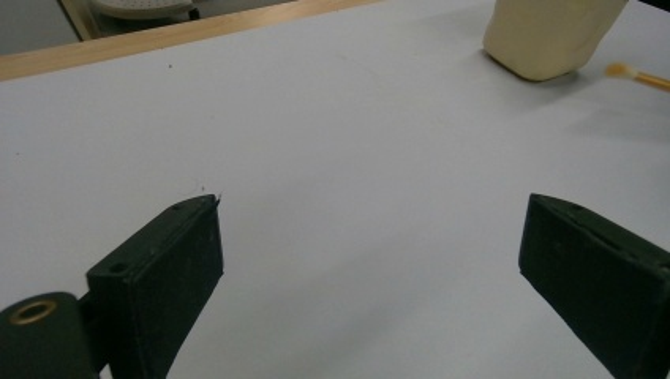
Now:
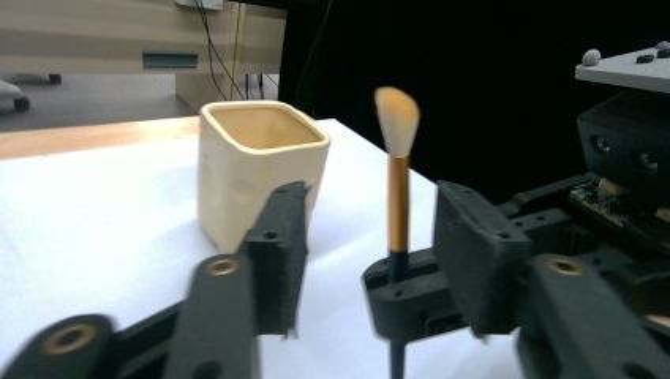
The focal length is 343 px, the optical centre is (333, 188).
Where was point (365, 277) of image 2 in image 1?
moved
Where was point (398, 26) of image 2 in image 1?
out of view
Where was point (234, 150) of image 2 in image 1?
out of view
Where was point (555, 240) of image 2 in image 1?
out of view
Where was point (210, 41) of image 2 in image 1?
out of view
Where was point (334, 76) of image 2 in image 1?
out of view
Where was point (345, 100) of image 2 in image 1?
out of view
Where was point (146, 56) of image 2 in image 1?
out of view
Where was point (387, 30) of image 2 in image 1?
out of view
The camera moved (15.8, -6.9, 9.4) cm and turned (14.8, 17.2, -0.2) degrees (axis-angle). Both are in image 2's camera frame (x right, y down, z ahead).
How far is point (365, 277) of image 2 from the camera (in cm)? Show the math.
Match in image 1: it moved, so can't triangulate
Depth ≈ 13.6 cm
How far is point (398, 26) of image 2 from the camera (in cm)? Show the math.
Match in image 1: out of view, so can't triangulate
Depth ≈ 107.7 cm
